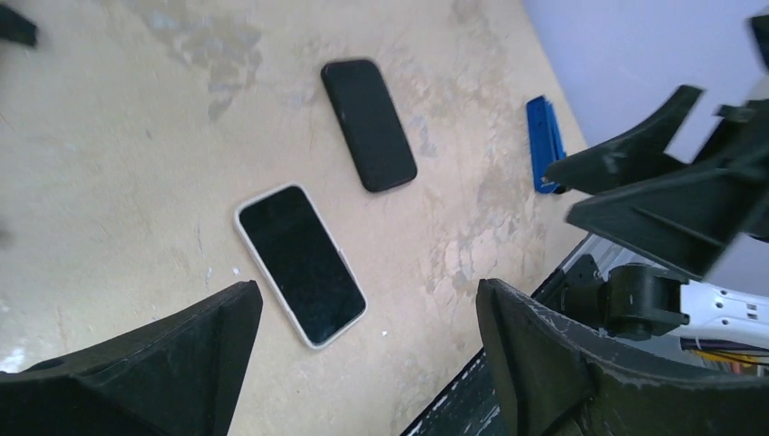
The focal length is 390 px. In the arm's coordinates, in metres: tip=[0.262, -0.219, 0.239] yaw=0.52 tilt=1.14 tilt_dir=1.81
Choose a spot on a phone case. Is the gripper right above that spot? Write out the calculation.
Phone case: at (263, 195)
Going straight down, the gripper lands at: (243, 302)
Offset right in the image ≈ 0.008 m
Offset up in the image ≈ 0.098 m
Image right, in the arm's axes = (cos(yaw), sin(yaw)) = (cos(0.52), sin(0.52)) = (0.868, 0.497)
Image up, in the arm's axes = (-sin(yaw), cos(yaw)) = (-0.497, 0.868)
Move = offset right × image right + offset up × image up = 0.008 × (0.868, 0.497) + 0.098 × (-0.497, 0.868) = (-0.042, 0.089) m
New position = tip + move = (0.262, -0.219) + (-0.042, 0.089) = (0.220, -0.130) m
Distance to move = √((-0.042)² + 0.089²) = 0.098 m
Lined up (within 0.02 m)? 0.098 ≥ 0.02, so no
